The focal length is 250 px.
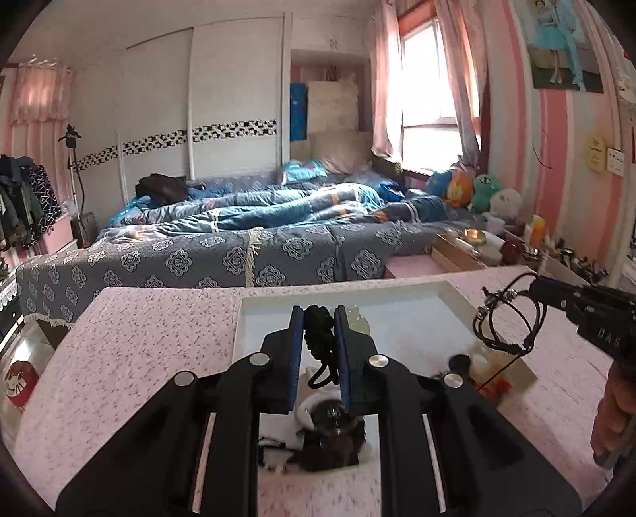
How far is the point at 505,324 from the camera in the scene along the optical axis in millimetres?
305

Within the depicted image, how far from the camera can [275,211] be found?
4.058ft

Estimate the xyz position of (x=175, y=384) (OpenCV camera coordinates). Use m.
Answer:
(-0.045, 0.042, 0.060)

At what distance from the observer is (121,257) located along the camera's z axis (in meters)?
0.583

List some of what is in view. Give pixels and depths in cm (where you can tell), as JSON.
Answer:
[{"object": "white tray", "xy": [254, 302], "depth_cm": 32.4}, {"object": "black braided cord", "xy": [318, 334]}]

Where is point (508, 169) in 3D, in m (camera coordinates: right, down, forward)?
(0.922, -0.404, 0.877)

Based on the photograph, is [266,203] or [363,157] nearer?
[266,203]

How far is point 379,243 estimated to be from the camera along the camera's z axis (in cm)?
70.3

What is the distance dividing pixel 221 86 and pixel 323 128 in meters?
1.215

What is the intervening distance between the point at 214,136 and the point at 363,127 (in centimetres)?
160.8

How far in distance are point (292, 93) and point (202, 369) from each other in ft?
9.195

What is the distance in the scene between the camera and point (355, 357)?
0.081m

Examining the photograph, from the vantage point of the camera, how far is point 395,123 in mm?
1844

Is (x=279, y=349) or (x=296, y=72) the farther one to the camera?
(x=296, y=72)

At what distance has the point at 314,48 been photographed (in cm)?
190.0

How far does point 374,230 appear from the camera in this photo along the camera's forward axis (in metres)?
0.740

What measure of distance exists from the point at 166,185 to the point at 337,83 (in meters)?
2.032

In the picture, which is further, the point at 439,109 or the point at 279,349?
the point at 439,109
